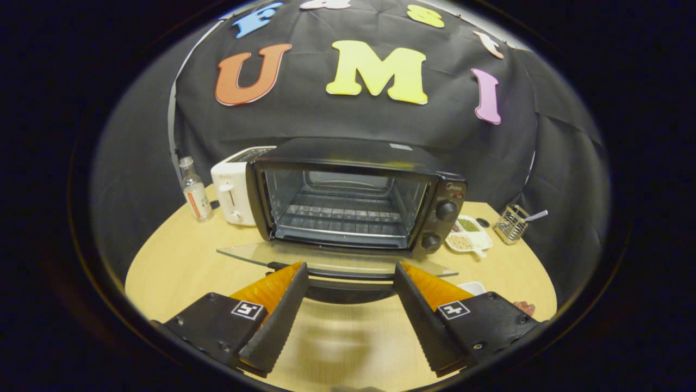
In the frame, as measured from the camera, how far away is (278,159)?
8.79 inches

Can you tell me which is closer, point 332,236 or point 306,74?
point 332,236

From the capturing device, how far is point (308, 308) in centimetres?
20.4

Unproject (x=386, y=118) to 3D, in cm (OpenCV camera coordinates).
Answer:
(10.9, -30.2, 51.0)

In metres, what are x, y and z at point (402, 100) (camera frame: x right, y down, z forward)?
(0.167, -0.379, 0.482)

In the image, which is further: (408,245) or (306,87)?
(306,87)

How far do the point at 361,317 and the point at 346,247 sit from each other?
0.143 metres

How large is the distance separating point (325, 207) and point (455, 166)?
21.03 inches

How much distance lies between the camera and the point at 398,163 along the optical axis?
0.243 m

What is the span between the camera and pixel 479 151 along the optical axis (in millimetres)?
556

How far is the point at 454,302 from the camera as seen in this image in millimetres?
67

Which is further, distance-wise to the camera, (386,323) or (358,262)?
(358,262)

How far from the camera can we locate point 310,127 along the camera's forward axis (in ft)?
1.664

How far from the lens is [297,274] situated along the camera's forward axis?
12.2 cm

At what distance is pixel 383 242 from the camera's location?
31.1 cm

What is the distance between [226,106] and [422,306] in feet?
2.495

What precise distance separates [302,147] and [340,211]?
0.173 metres

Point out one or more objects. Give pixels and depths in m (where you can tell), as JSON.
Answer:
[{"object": "white toaster", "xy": [234, 190], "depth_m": 0.300}, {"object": "wire mesh holder", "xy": [511, 223]}, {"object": "small white dish", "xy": [472, 287], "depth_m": 0.207}, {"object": "wire rack", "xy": [340, 215]}, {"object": "pale wooden table", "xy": [179, 261]}, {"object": "toaster oven", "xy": [353, 196], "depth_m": 0.452}]
